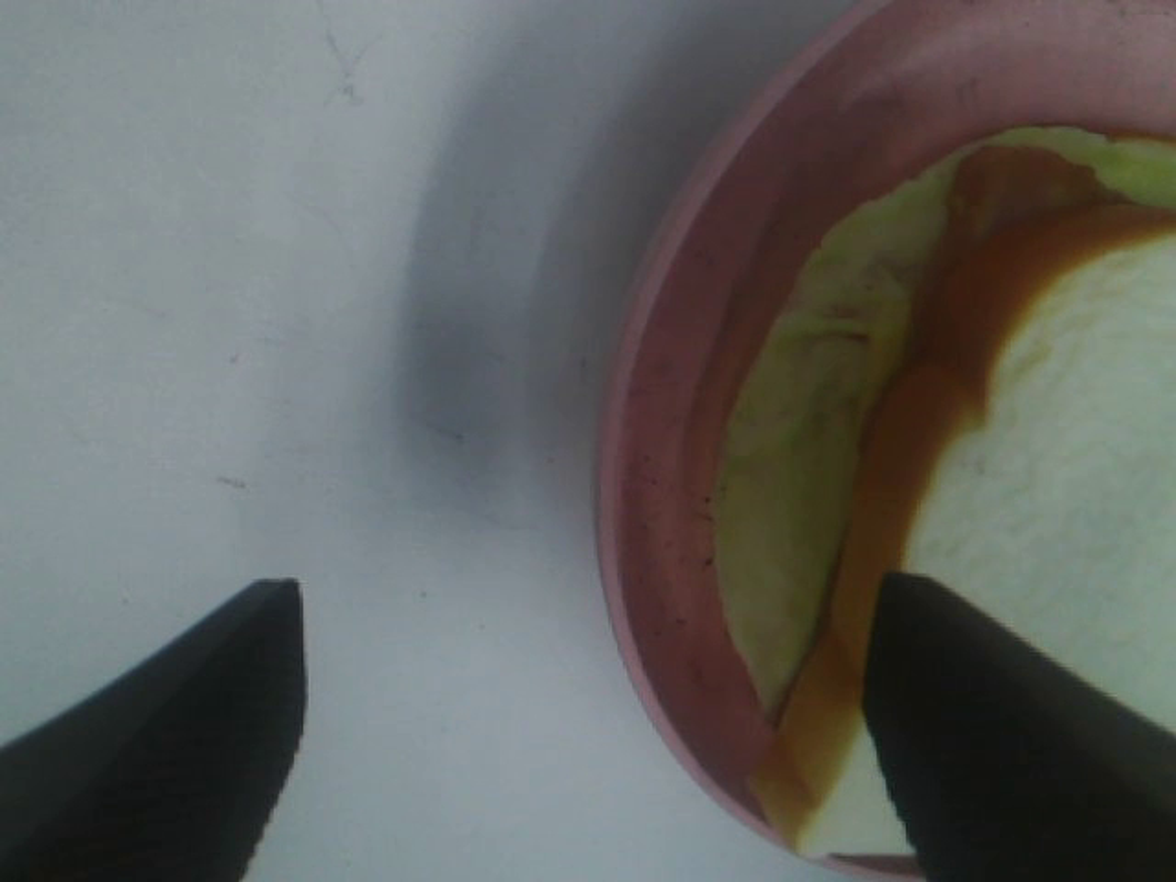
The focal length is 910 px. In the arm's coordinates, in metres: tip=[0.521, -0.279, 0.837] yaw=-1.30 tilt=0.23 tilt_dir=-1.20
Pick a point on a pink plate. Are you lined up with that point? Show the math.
Pink plate: pixel (912, 78)
Going straight down, the gripper lands at: (497, 430)
Gap right in the picture ≈ 0.079 m
Gap up in the picture ≈ 0.071 m
Picture right, in the arm's axes = (cos(yaw), sin(yaw)) = (cos(-1.30), sin(-1.30)) = (0.267, -0.964)
Picture up, in the arm's axes = (-sin(yaw), cos(yaw)) = (0.964, 0.267)
Move = gap right * picture right + gap up * picture up = 0.079 * (0.267, -0.964) + 0.071 * (0.964, 0.267) = (0.090, -0.057) m
New position = tip + move = (0.521, -0.279) + (0.090, -0.057) = (0.611, -0.336) m
Distance to move = sqrt(0.090^2 + (-0.057)^2) = 0.107 m
Lined up (within 0.02 m)? 0.107 >= 0.02, so no
